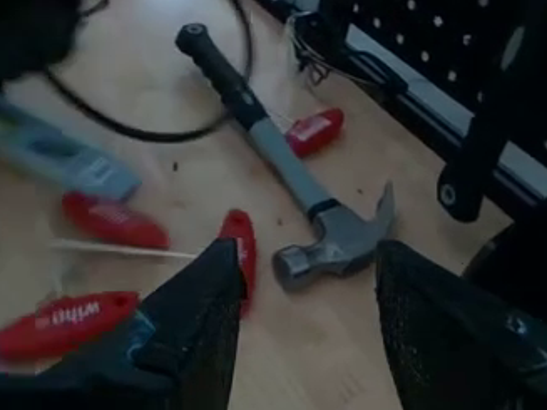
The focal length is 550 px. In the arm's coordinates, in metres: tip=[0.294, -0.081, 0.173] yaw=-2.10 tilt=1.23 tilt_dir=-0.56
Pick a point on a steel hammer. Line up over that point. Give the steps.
Steel hammer: pixel (340, 255)
Where the gripper would land: below the picture
Gap right in the picture ≈ 0.055 m
Gap up in the picture ≈ 0.149 m
Picture right, in the arm's axes = (cos(yaw), sin(yaw)) = (cos(-2.10), sin(-2.10)) = (-0.505, -0.863)
Picture up, in the arm's axes = (-sin(yaw), cos(yaw)) = (0.863, -0.505)
Move = gap right × picture right + gap up × picture up = 0.055 × (-0.505, -0.863) + 0.149 × (0.863, -0.505) = (0.101, -0.123) m
New position = tip + move = (0.294, -0.081) + (0.101, -0.123) = (0.395, -0.204) m
Length of the move = √(0.101² + (-0.123)²) = 0.159 m
Lined up before moving (within 0.02 m)? 0.159 ≥ 0.02, so no
